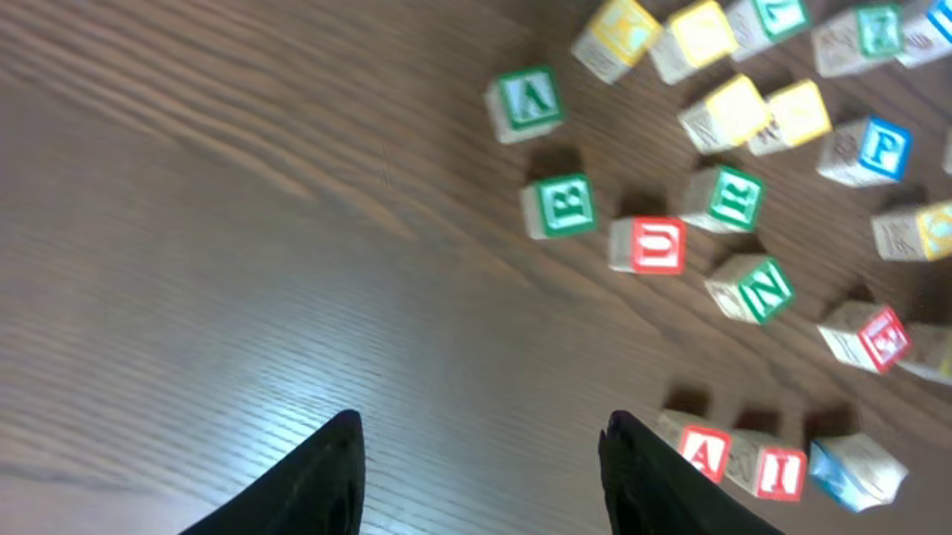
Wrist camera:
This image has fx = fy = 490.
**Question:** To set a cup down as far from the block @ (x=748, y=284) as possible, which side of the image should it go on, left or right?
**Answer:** Left.

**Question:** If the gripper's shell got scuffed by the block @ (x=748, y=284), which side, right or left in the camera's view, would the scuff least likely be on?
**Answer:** Left.

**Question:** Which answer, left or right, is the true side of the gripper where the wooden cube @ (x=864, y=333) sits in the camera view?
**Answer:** Right.

